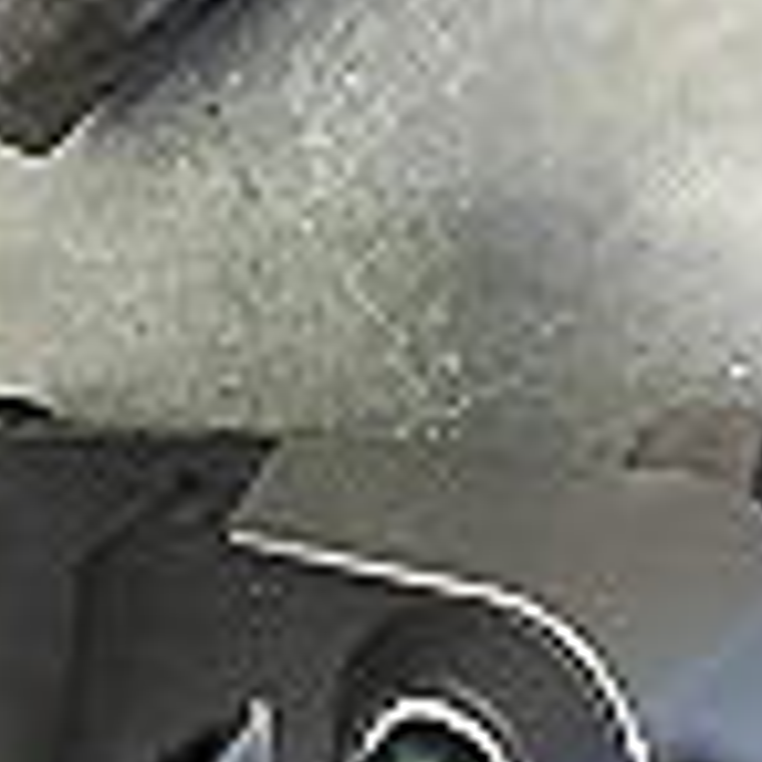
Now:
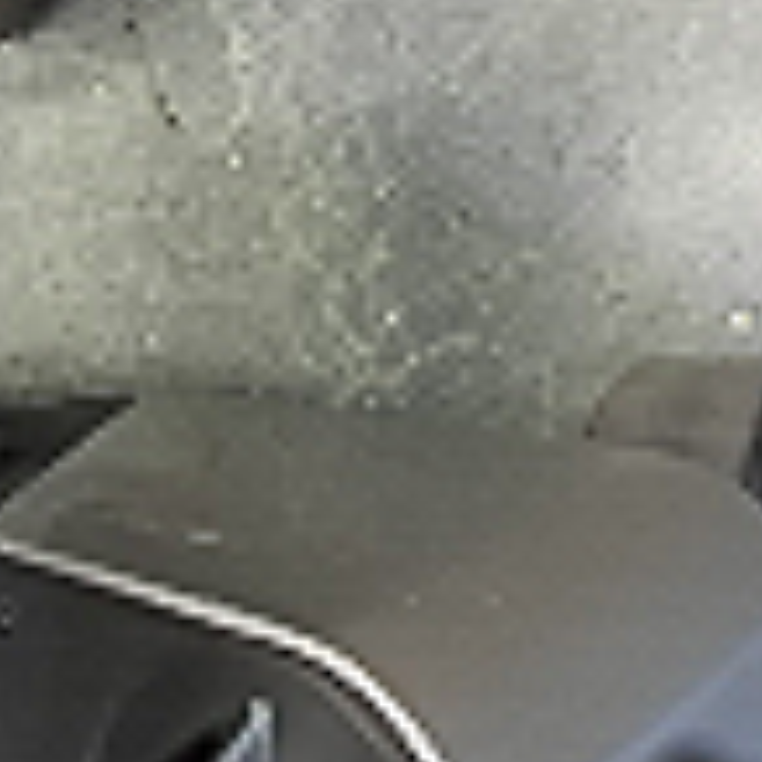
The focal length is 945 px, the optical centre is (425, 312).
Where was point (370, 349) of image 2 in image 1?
[428, 389]
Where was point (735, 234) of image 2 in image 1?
[734, 304]
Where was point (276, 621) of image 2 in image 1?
[483, 581]
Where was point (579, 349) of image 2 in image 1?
[609, 391]
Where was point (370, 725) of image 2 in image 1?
[548, 644]
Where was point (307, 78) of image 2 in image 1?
[375, 163]
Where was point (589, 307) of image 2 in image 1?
[617, 358]
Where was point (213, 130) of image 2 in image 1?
[287, 202]
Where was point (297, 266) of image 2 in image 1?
[365, 318]
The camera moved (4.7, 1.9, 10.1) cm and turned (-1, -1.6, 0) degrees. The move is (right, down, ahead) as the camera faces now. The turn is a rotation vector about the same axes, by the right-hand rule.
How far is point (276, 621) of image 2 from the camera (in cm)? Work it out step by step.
Match in image 1: (483, 581)
Lens distortion: small
With the camera's turn undone = (483, 581) rotated by (1, 1.6, 0) degrees = (509, 564)
Disparity in x = 509 - 276 = 233 px
Pixels from centre = 509 - 425 = 84 px
Depth = (focal length · move right - pixels from centre · move ahead) / disparity = (945 · 4.7 - 84 · 10.1) / 233 = (4441.5 - 848.4) / 233 = 3593.1 / 233 = 15.4 cm
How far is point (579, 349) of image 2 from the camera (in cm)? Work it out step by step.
Match in image 1: (609, 391)
Lens distortion: small
With the camera's turn undone = (609, 391) rotated by (1, 1.6, 0) degrees = (636, 375)
Disparity in x = 636 - 579 = 57 px
Pixels from centre = 636 - 425 = 211 px
Depth = (focal length · move right - pixels from centre · move ahead) / disparity = (945 · 4.7 - 211 · 10.1) / 57 = (4441.5 - 2131.1) / 57 = 2310.4 / 57 = 40.5 cm
